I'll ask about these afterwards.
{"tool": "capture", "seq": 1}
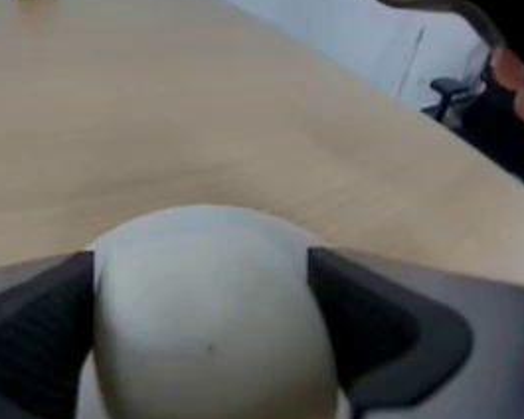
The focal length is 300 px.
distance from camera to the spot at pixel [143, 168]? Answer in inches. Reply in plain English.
Roughly 7.2 inches from the viewpoint.
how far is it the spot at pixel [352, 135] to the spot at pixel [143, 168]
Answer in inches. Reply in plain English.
Roughly 7.9 inches.
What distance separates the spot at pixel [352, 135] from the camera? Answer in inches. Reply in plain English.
The spot at pixel [352, 135] sits about 11.3 inches away.
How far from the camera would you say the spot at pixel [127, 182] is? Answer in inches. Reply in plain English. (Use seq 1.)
I'd estimate 6.7 inches.
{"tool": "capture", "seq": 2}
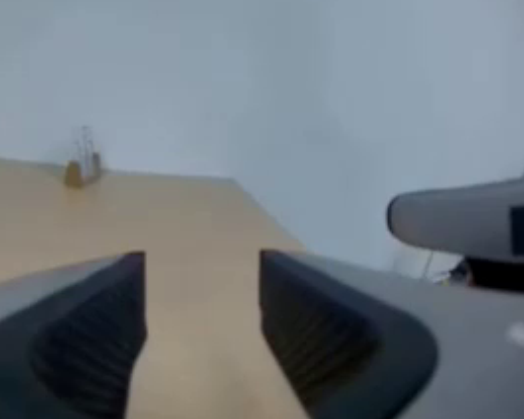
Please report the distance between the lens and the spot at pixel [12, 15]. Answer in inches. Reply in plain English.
15.4 inches.
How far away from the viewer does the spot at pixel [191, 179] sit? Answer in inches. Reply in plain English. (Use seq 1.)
Around 7.5 inches.
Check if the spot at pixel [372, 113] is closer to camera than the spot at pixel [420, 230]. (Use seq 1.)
no
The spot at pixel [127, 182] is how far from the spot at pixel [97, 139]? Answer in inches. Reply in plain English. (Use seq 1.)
Close to 1.9 inches.
